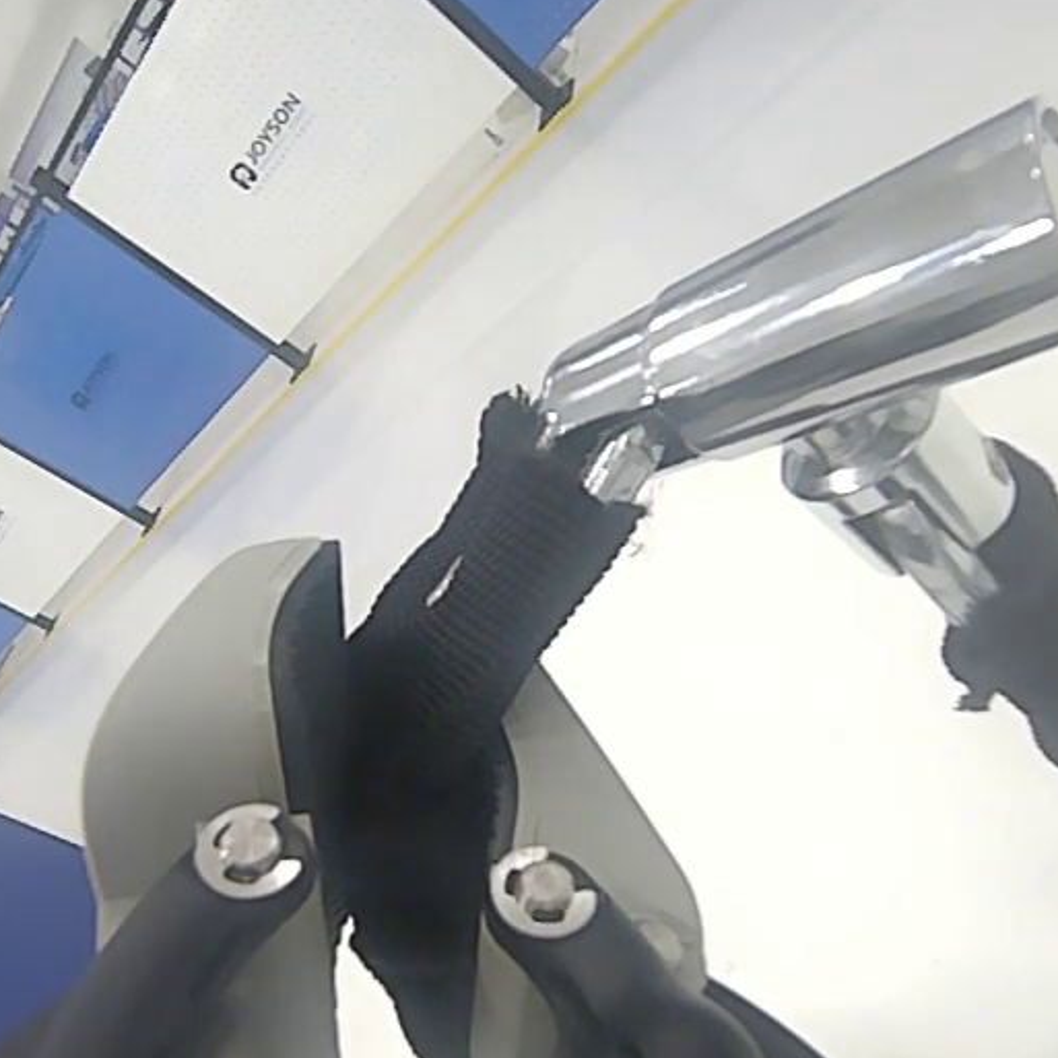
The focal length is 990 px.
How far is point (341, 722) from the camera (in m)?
0.12
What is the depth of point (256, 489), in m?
3.82
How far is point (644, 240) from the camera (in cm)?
219.3
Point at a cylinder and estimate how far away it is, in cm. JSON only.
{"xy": [976, 256], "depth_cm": 8.2}
